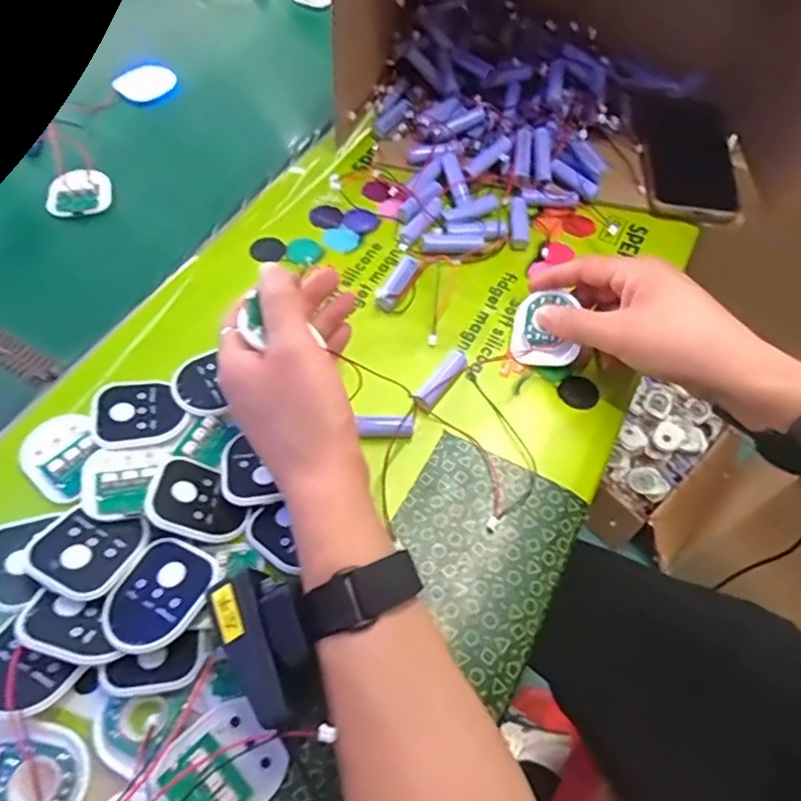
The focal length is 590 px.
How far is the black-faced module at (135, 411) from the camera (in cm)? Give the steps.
Endpoints: (92, 415), (188, 415)
True size ≈ 6.0 cm
Size in pixels = 188 - 92 = 96 px
Depth = focal length · true size / size in pixels = 590 · 6.0 / 96 = 36.9 cm
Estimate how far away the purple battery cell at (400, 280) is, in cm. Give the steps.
Endpoints: (416, 258), (379, 309)
True size ≈ 4.7 cm
Size in pixels = √((416 - 379)² + (309 - 258)²) = 63 px
Depth = focal length · true size / size in pixels = 590 · 4.7 / 63 = 44.0 cm
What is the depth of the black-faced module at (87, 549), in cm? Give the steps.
Endpoints: (25, 549), (142, 549)
True size ≈ 6.3 cm
Size in pixels = 142 - 25 = 117 px
Depth = focal length · true size / size in pixels = 590 · 6.3 / 117 = 31.8 cm
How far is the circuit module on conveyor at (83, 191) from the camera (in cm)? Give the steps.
Endpoints: (46, 195), (113, 195)
True size ≈ 5.7 cm
Size in pixels = 113 - 46 = 67 px
Depth = focal length · true size / size in pixels = 590 · 5.7 / 67 = 50.2 cm
